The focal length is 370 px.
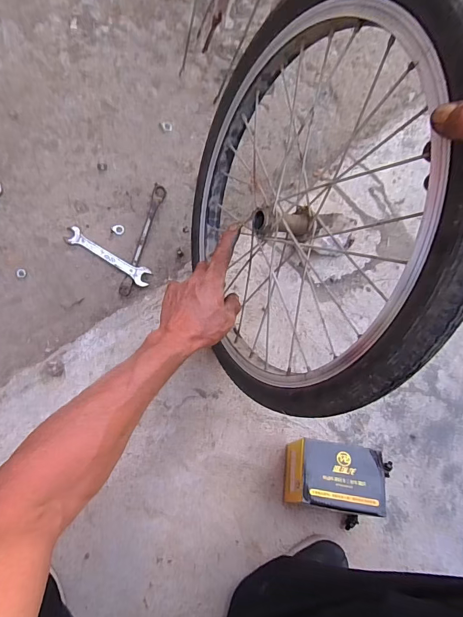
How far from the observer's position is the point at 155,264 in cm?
72.9

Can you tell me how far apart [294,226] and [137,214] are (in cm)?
36.3

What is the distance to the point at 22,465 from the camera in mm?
283

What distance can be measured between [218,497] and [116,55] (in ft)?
2.850

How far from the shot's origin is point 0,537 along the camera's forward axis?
233 millimetres

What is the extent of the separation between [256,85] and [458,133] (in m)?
0.338

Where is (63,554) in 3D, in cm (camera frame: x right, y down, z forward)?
(-26.1, 38.3, 49.8)

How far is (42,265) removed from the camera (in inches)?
26.60

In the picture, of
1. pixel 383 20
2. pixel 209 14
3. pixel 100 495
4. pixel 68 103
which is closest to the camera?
pixel 383 20

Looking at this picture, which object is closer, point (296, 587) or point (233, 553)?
point (296, 587)

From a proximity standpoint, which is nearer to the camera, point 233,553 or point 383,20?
point 383,20

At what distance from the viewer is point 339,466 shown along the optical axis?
0.547 metres

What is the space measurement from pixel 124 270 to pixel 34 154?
0.280 m

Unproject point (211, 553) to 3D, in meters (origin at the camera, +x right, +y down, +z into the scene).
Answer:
(-0.032, 0.397, 0.544)

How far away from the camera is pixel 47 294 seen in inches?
26.30

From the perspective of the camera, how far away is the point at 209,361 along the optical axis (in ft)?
2.146

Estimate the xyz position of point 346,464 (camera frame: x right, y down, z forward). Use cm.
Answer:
(17.0, 23.7, 54.8)

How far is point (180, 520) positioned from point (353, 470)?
0.281 meters

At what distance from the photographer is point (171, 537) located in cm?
54.0

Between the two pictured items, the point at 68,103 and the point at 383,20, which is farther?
the point at 68,103

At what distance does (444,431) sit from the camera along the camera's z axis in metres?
0.690

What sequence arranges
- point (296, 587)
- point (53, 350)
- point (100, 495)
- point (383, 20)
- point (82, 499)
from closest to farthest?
point (82, 499)
point (383, 20)
point (296, 587)
point (100, 495)
point (53, 350)

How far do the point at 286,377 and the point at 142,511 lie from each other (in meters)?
0.328
